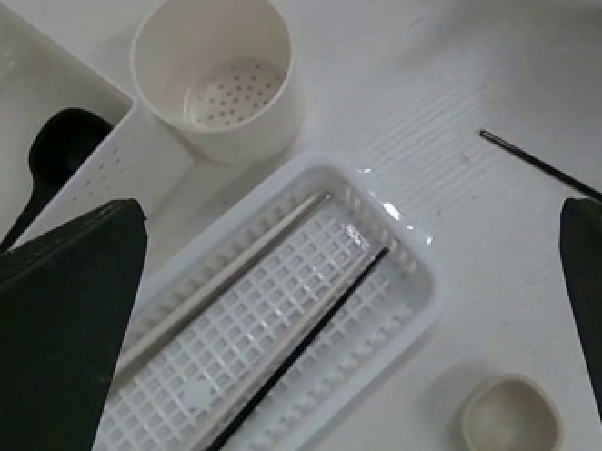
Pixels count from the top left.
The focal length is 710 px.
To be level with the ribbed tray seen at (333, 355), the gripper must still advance 6.2 cm.
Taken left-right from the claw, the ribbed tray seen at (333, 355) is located 1.5 cm left.
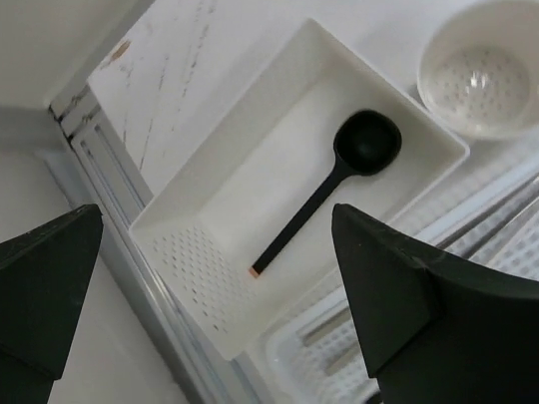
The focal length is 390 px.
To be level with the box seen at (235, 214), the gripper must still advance 11.4 cm.
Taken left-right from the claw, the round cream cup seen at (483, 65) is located 18.7 cm right.
